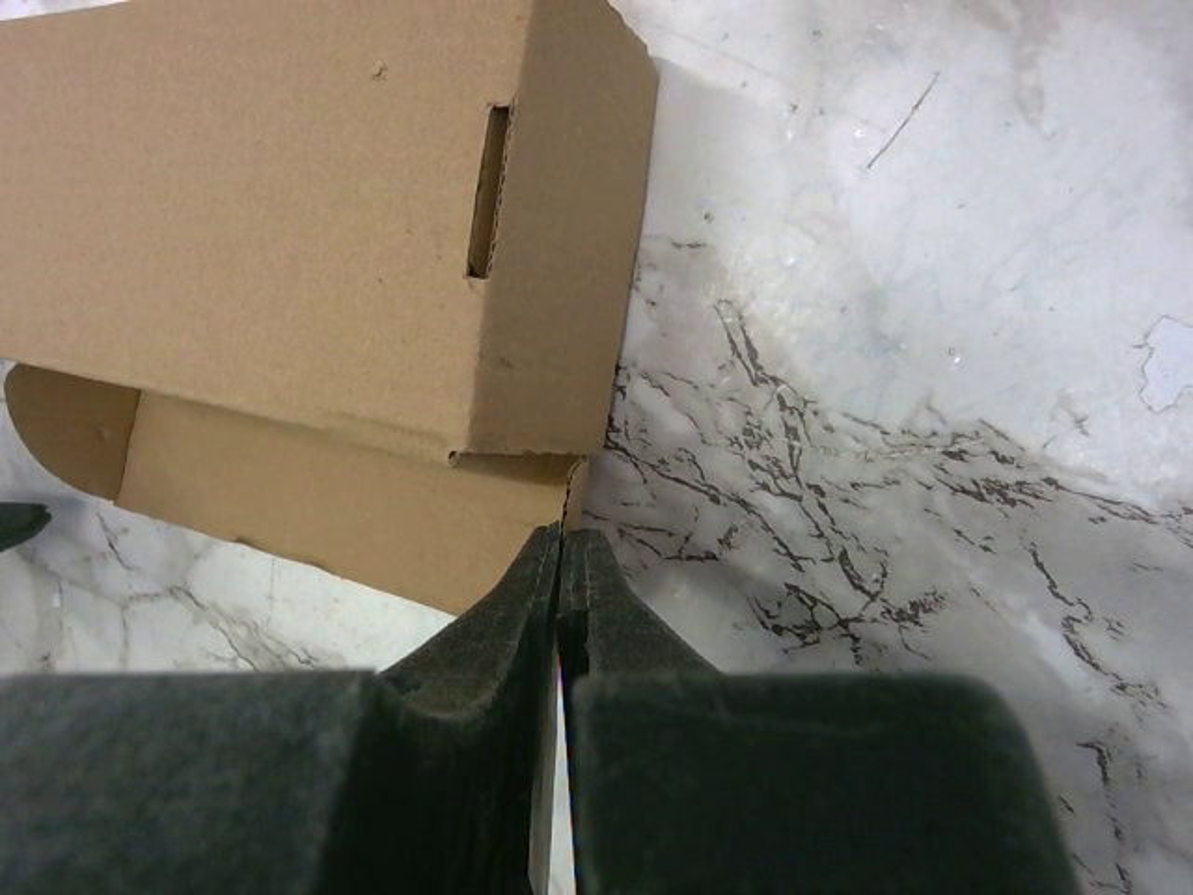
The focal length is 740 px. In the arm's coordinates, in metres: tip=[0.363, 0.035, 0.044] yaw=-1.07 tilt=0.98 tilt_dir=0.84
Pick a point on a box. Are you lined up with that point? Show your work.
Box: at (321, 237)
Spot straight below the gripper: (625, 528)
Offset right in the picture: about -0.038 m
Offset up in the picture: about 0.060 m
Picture right, in the arm's axes = (cos(yaw), sin(yaw)) = (cos(-1.07), sin(-1.07)) = (0.480, -0.877)
Picture up, in the arm's axes = (-sin(yaw), cos(yaw)) = (0.877, 0.480)
Move = offset right * picture right + offset up * picture up = -0.038 * (0.480, -0.877) + 0.060 * (0.877, 0.480) = (0.034, 0.062) m
Target = tip + move = (0.363, 0.035) + (0.034, 0.062) = (0.397, 0.097) m
Length of the move = sqrt(0.034^2 + 0.062^2) = 0.071 m
Lined up (within 0.02 m)? 0.071 >= 0.02, so no
